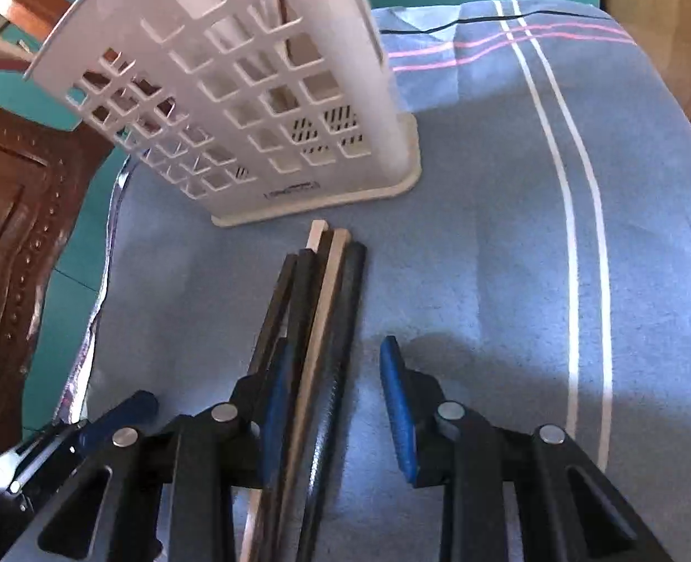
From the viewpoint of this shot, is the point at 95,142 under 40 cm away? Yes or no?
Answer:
yes
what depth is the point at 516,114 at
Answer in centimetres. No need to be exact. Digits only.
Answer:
15
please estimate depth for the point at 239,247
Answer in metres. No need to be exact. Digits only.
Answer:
0.19
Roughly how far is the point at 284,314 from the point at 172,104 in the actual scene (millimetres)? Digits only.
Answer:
111
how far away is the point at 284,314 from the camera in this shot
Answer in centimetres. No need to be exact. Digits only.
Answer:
16
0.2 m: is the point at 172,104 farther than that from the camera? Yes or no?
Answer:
no
